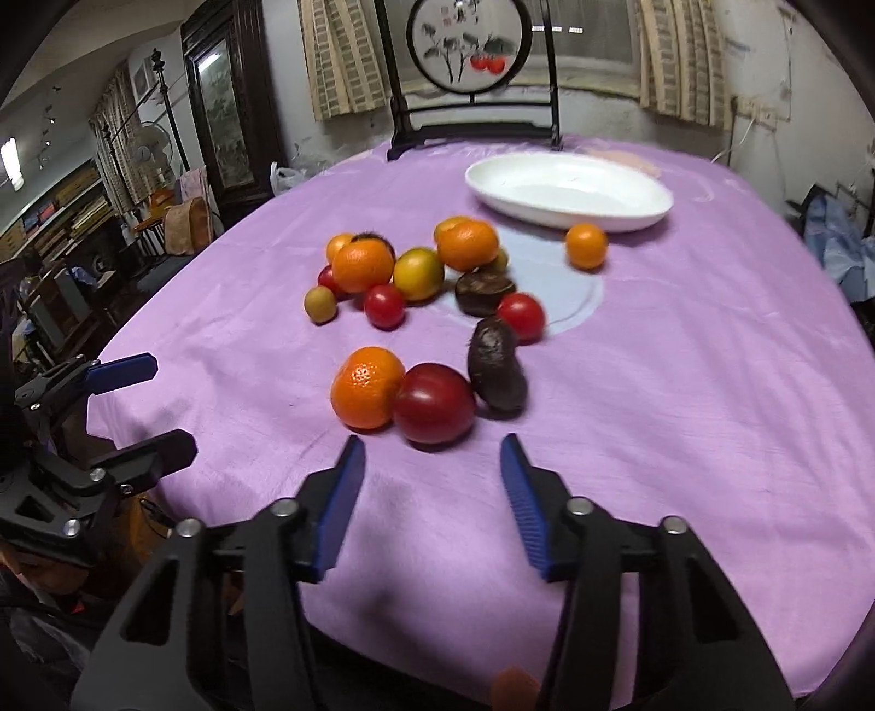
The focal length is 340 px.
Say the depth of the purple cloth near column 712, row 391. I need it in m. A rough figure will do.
~0.15 m.
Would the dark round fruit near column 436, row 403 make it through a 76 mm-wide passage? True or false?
True.
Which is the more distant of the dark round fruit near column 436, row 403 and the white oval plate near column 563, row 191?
The white oval plate.
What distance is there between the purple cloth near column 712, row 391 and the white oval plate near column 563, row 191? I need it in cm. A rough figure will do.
~33 cm.
